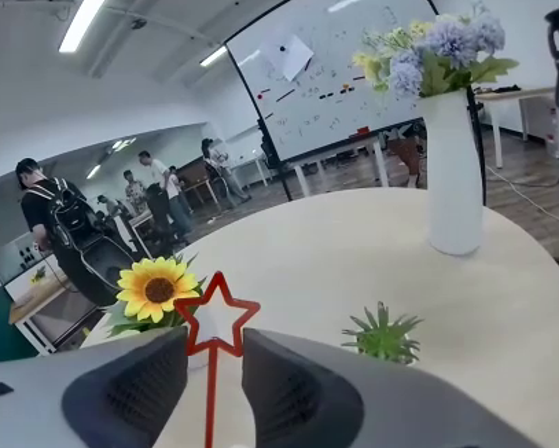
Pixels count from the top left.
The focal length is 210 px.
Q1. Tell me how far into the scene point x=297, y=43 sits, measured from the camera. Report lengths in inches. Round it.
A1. ~38 in

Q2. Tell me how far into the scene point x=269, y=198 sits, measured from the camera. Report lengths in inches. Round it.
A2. ~144 in

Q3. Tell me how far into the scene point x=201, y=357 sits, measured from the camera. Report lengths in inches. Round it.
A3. ~10 in

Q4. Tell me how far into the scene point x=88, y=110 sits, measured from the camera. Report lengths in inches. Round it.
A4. ~78 in

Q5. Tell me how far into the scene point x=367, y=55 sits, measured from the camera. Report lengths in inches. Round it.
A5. ~12 in

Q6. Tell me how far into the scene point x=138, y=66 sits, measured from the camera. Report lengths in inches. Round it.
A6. ~102 in

